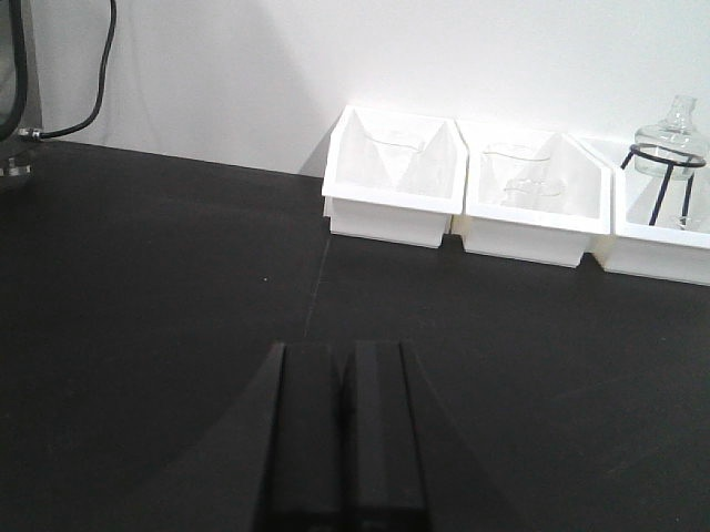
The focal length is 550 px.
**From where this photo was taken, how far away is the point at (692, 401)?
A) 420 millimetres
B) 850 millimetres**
A)

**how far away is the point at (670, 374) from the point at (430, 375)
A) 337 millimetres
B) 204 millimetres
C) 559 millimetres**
B)

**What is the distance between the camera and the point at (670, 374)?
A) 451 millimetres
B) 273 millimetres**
A)

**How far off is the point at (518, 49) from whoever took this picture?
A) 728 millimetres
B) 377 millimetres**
A)

